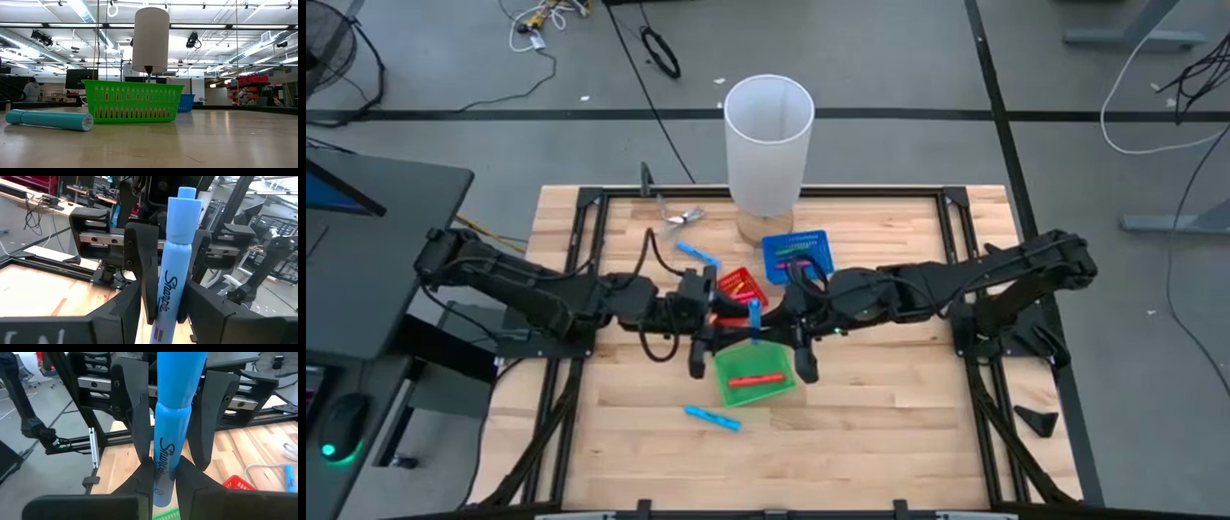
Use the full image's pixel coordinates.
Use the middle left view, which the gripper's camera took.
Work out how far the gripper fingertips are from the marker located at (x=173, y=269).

2.7 cm

